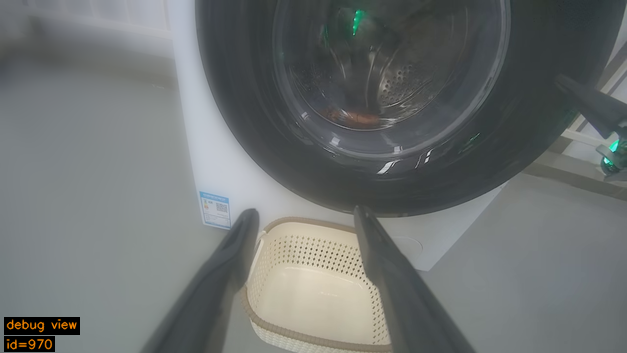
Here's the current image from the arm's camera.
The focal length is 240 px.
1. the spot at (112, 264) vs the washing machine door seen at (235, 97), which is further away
Out of the spot at (112, 264) and the washing machine door seen at (235, 97), the one further from the camera is the spot at (112, 264).
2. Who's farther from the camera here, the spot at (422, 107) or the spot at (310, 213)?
In terms of distance to the camera, between the spot at (422, 107) and the spot at (310, 213) the larger belongs to the spot at (310, 213).
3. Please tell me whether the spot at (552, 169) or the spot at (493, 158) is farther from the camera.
Seen from the camera, of the spot at (552, 169) and the spot at (493, 158) the further one is the spot at (552, 169).
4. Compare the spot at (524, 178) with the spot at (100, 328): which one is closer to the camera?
Checking the spot at (524, 178) against the spot at (100, 328), the one with less depth is the spot at (100, 328).
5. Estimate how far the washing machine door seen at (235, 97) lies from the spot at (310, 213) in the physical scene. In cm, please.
Going straight from the spot at (310, 213) to the washing machine door seen at (235, 97) covers 27.0 centimeters.
